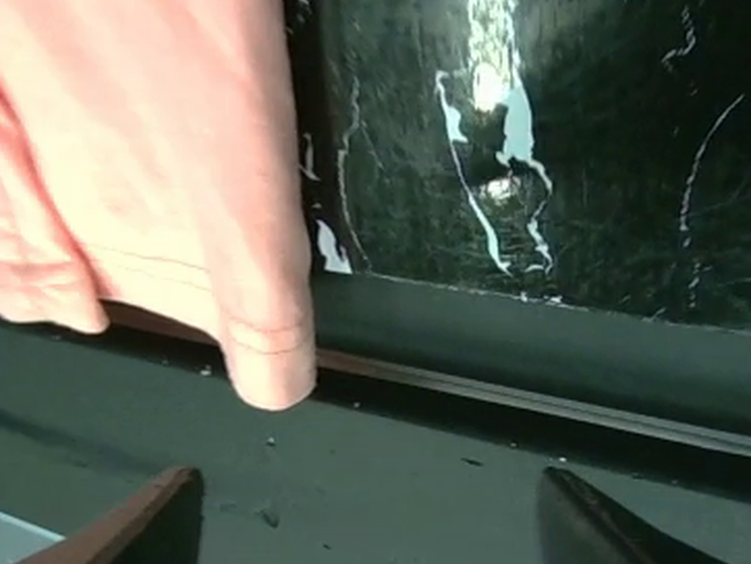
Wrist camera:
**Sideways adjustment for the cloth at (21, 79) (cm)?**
left 8.2cm

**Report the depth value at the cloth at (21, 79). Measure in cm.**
19.2cm

